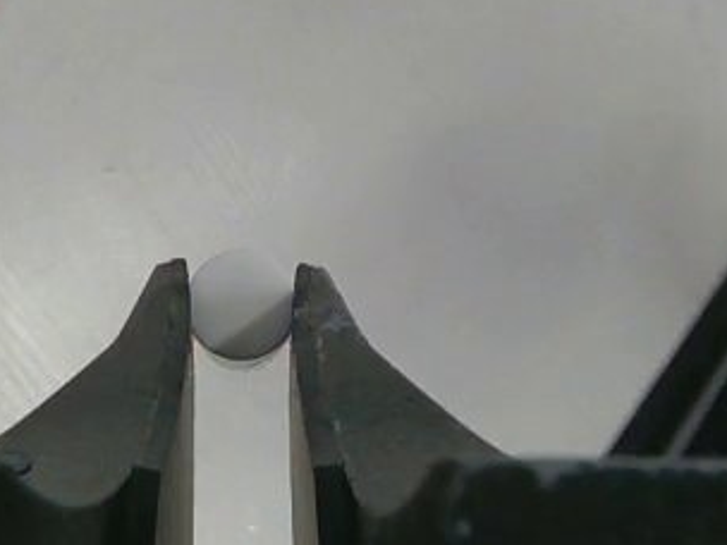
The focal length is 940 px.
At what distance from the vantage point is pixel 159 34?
34.2 centimetres

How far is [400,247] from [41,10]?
170 millimetres

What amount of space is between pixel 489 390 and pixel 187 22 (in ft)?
0.638

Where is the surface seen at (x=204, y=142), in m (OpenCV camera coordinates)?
(-0.060, -0.049, 0.346)

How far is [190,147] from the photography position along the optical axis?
341 millimetres

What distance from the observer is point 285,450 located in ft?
1.120

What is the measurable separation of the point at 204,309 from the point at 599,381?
0.342 m

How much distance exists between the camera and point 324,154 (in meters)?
0.377

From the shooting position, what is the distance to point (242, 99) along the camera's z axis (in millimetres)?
359

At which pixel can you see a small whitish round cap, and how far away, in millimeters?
(242, 302), 130 millimeters

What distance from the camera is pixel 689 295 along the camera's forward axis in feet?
1.632

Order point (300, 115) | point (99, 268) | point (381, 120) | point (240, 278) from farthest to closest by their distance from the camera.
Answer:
point (381, 120) > point (300, 115) > point (99, 268) > point (240, 278)

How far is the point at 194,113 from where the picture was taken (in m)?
0.345

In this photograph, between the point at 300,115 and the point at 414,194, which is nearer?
the point at 300,115

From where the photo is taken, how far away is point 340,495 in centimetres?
6.3

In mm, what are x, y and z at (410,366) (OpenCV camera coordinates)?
(17, 36, 382)

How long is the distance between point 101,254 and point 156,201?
0.029 metres

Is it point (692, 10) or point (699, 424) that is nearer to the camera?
point (699, 424)
